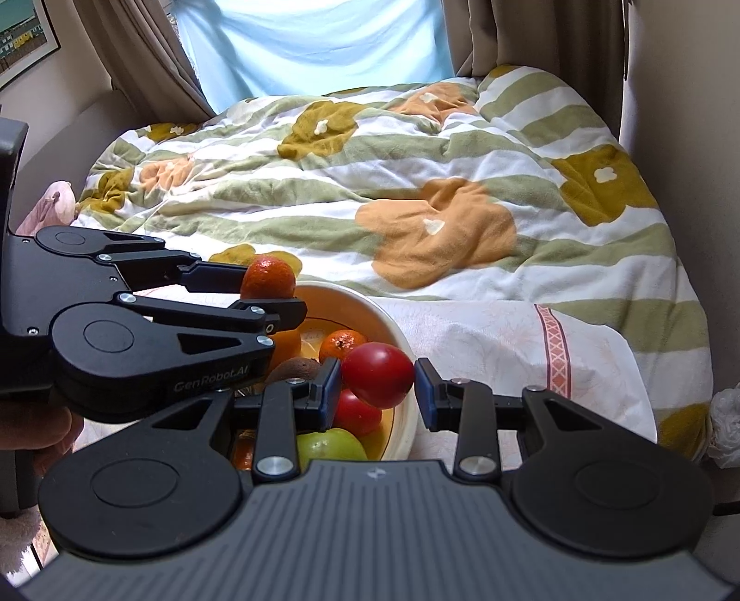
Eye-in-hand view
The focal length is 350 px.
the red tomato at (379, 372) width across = 2.9 centimetres
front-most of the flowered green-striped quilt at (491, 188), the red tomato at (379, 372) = The red tomato
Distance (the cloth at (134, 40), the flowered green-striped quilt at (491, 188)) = 155.7 centimetres
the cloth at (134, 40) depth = 92.0 centimetres
